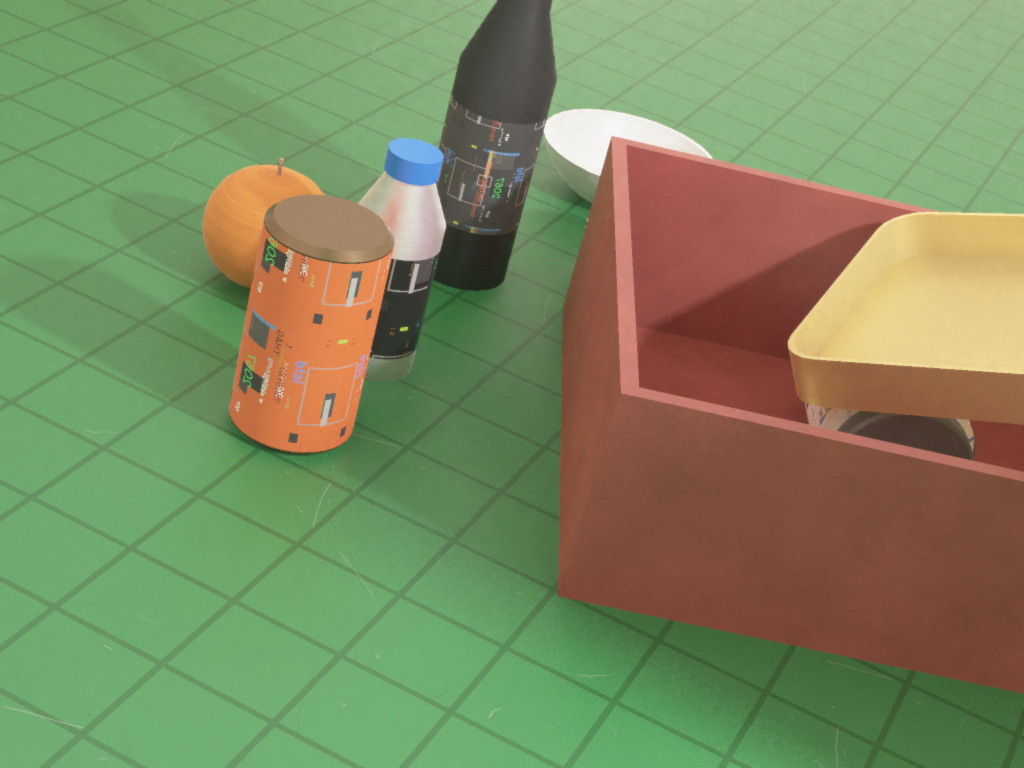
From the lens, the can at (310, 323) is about 917 millimeters away.
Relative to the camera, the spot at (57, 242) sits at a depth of 1092 millimeters.
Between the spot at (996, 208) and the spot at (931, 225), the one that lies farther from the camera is the spot at (996, 208).
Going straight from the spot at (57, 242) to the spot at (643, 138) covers 467 millimeters.
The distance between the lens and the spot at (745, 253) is 1137 millimeters.
